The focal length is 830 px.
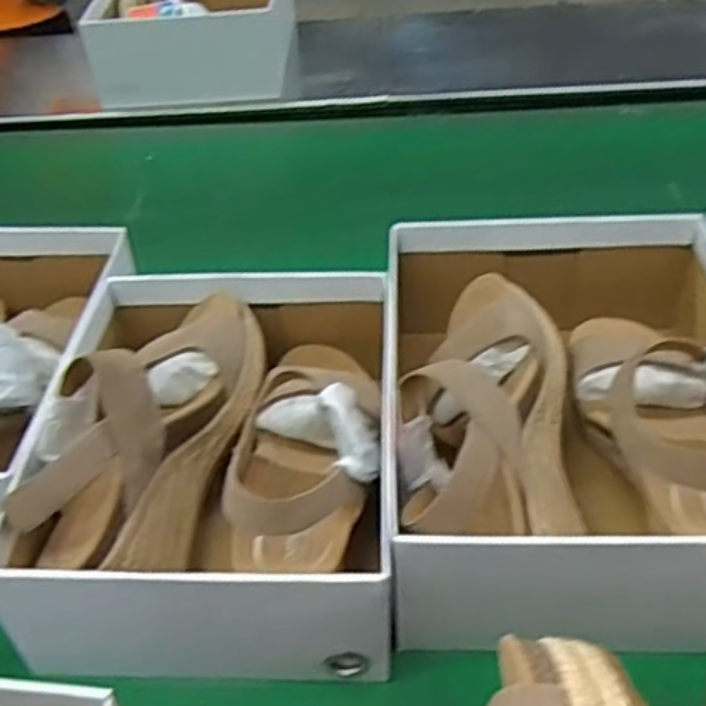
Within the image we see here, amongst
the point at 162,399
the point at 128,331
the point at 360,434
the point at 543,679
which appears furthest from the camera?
the point at 128,331

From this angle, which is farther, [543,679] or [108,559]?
[108,559]

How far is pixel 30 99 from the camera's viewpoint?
4.731 feet

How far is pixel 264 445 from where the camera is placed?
1.854ft

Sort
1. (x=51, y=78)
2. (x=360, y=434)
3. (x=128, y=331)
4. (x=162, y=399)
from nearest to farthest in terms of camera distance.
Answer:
(x=360, y=434) → (x=162, y=399) → (x=128, y=331) → (x=51, y=78)

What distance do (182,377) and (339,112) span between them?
59.6cm

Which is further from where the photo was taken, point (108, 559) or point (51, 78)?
point (51, 78)

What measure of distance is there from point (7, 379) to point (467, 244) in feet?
1.15

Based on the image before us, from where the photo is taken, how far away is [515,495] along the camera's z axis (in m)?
0.47

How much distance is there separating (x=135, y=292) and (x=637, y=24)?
91.7cm

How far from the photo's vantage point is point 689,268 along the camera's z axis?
2.166ft

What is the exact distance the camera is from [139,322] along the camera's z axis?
0.65 metres

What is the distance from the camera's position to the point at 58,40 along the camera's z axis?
4.739ft

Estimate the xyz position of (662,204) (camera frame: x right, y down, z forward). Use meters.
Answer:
(0.316, -0.151, 0.856)

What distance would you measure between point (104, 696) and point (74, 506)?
0.18 metres

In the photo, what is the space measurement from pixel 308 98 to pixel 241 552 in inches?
29.64

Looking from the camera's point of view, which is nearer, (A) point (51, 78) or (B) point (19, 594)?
(B) point (19, 594)

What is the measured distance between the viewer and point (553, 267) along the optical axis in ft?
2.18

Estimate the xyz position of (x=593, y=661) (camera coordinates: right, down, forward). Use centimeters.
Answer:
(7.9, 10.2, 27.5)

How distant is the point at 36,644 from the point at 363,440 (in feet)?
0.71

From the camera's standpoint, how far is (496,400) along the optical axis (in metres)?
0.51

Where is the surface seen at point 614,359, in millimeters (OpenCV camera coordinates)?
(180, 4, 577)

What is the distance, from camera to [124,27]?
101.8 cm
